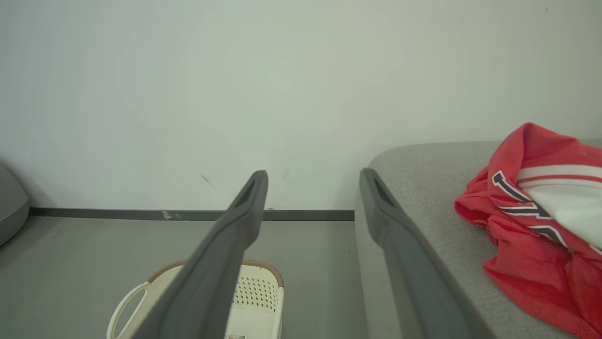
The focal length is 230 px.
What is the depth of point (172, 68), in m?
0.553
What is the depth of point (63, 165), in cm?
76.3
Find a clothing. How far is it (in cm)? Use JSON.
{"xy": [541, 221], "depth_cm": 18.2}
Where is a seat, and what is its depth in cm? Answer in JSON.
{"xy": [423, 188], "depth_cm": 34.6}
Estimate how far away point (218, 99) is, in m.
0.583
